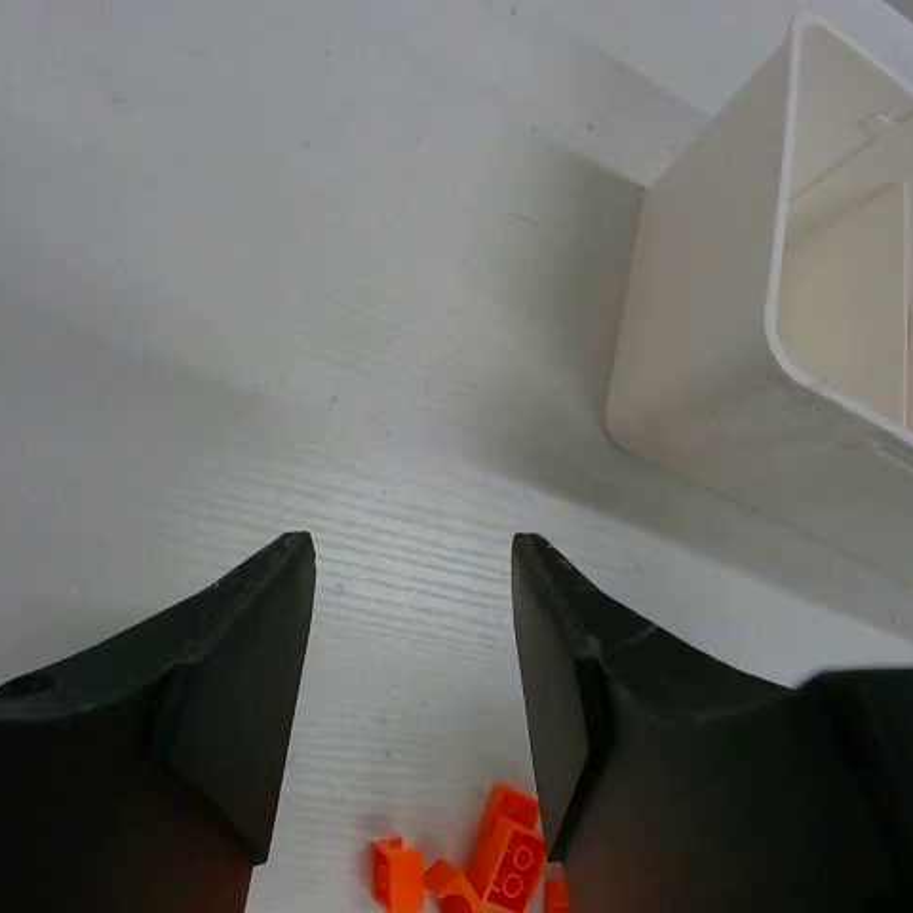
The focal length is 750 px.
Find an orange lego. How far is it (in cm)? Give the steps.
Pixel: (394, 870)
Endpoints: (374, 876), (422, 874)
Span in pixels = √((422 - 374)² + (876 - 874)²) = 48 px
Physical span ≈ 1.4 cm
Depth = focal length · physical span / span in pixels = 750 · 1.4 / 48 = 21.9 cm
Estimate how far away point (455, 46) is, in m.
0.300
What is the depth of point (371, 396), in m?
0.248
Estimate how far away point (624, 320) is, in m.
0.297
